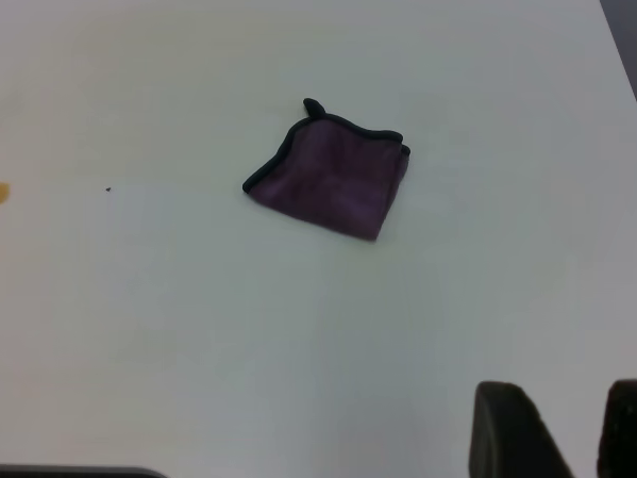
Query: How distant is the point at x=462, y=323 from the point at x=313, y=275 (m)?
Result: Approximately 0.128 m
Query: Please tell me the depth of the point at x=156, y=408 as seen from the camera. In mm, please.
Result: Approximately 476 mm
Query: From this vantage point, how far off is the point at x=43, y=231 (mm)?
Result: Approximately 554 mm
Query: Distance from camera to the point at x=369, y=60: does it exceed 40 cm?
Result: Yes
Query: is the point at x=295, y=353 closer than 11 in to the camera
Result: No
